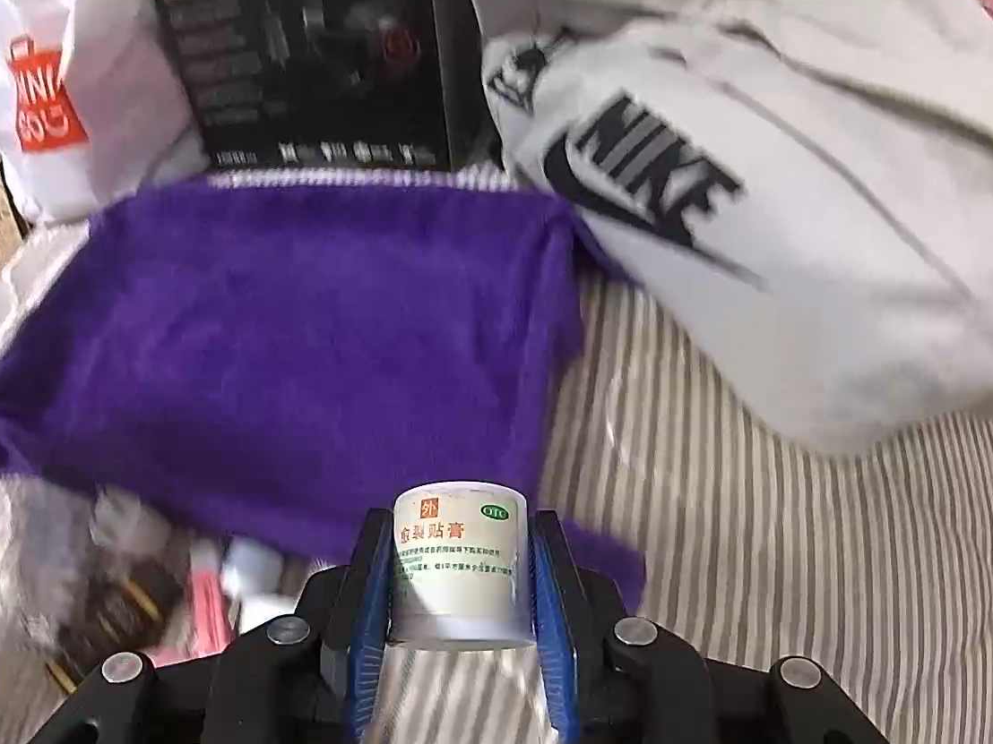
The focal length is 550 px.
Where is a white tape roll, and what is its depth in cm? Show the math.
Position in the image: (461, 566)
Edges: (394, 566), (529, 566)
Size in pixels = 529 - 394 = 135 px
Real size ≈ 2.5 cm
Depth = focal length * real size / size in pixels = 550 * 2.5 / 135 = 10.2 cm
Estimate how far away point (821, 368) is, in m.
0.183
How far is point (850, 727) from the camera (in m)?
0.047
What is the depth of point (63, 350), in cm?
29.4
